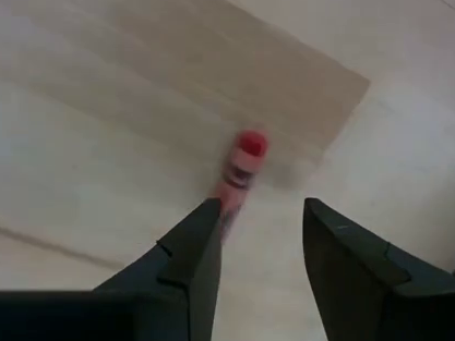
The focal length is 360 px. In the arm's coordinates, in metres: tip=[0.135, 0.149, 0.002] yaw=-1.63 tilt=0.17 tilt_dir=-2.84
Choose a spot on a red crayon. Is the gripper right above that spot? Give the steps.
Red crayon: at (249, 153)
Going straight down, the gripper lands at: (266, 199)
Offset right in the picture ≈ -0.006 m
Offset up in the picture ≈ 0.019 m
Picture right, in the arm's axes = (cos(yaw), sin(yaw)) = (cos(-1.63), sin(-1.63)) = (-0.059, -0.998)
Picture up, in the arm's axes = (-sin(yaw), cos(yaw)) = (0.998, -0.059)
Move = offset right * picture right + offset up * picture up = -0.006 * (-0.059, -0.998) + 0.019 * (0.998, -0.059) = (0.019, 0.005) m
New position = tip + move = (0.135, 0.149) + (0.019, 0.005) = (0.154, 0.154) m
Length of the move = sqrt(0.019^2 + 0.005^2) = 0.01965 m
Lined up (within 0.02 m)? 0.01965 < 0.02, so yes
